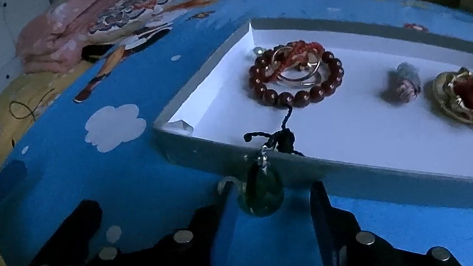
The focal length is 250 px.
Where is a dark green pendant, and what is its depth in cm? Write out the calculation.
Pixel: (265, 193)
Edges: (246, 182), (282, 182)
Apparent size = 282 - 246 = 36 px
Real size ≈ 1.8 cm
Distance from the camera = focal length × real size / apparent size = 250 × 1.8 / 36 = 12.5 cm
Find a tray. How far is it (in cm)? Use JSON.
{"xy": [370, 148], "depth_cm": 15.2}
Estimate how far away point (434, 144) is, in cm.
14.6
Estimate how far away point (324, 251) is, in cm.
8.2
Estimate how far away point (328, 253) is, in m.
0.077
